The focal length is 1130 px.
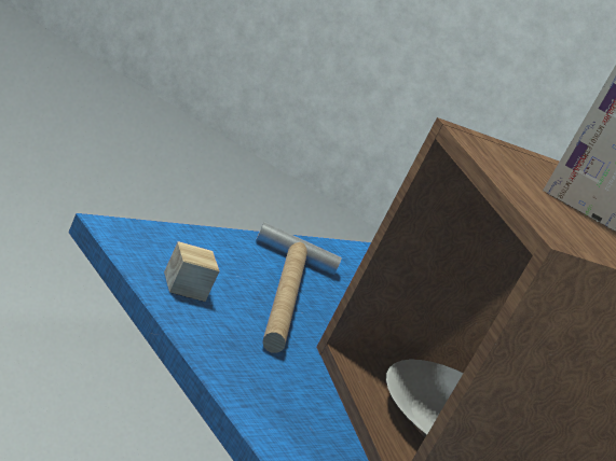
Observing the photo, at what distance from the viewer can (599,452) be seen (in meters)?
1.080

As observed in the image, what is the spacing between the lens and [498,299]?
1.288m

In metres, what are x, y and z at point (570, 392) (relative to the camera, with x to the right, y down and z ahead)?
(0.238, 0.147, 1.030)

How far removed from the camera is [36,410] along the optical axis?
2356 mm

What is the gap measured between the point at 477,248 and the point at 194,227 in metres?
0.369

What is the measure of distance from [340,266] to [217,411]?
457 mm

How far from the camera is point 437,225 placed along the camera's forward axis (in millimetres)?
1215

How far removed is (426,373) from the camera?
126.0cm

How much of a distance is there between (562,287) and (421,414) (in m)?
0.292

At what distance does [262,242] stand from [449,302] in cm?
29.0

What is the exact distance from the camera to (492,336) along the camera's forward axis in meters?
0.983

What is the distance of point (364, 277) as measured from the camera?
48.19 inches

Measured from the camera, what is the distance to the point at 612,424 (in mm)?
1065

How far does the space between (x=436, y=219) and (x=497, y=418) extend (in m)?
0.264

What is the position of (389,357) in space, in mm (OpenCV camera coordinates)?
(93, 144, 1288)

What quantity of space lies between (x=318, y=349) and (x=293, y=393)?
0.373ft

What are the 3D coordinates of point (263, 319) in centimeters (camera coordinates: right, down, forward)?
(-5.0, 10.0, 127.8)

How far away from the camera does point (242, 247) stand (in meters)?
1.425
